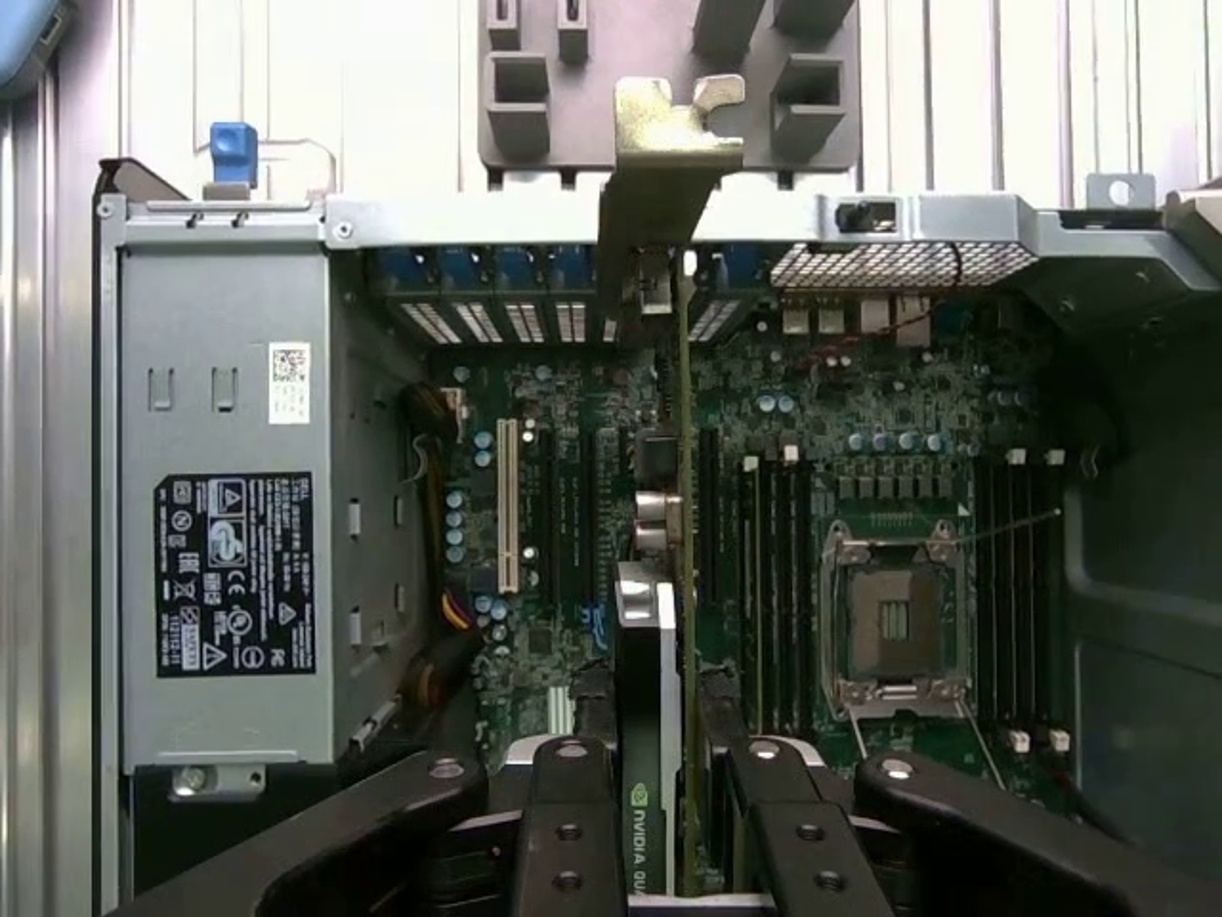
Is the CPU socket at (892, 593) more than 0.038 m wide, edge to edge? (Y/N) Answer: Y
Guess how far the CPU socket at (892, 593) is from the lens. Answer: 38.4 cm
